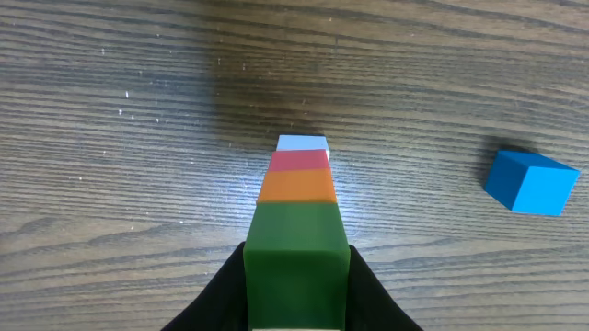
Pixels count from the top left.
is the blue cube at pixel (x=530, y=182) right of your jaws?
Answer: Yep
Judging by depth from the camera, is the green cube at pixel (x=297, y=248) farther or closer than the blue cube at pixel (x=530, y=182)?
Answer: Closer
If the green cube at pixel (x=297, y=248) were slid to the blue cube at pixel (x=530, y=182), which way would it move in the image, down or up?
Answer: Up
The blue cube at pixel (x=530, y=182) is where the green cube at pixel (x=297, y=248) has to end up. Which way does it move, left or right?
Answer: Right
